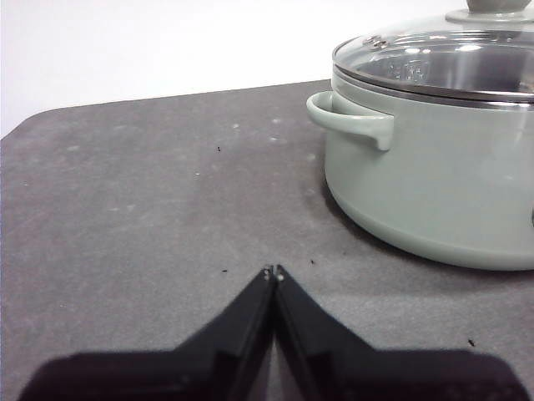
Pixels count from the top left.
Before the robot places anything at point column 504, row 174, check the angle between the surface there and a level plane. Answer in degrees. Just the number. 87
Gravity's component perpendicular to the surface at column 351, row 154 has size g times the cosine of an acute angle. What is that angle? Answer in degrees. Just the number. 85
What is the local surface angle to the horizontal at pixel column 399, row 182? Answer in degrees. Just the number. 90
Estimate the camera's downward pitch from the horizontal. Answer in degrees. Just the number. 32
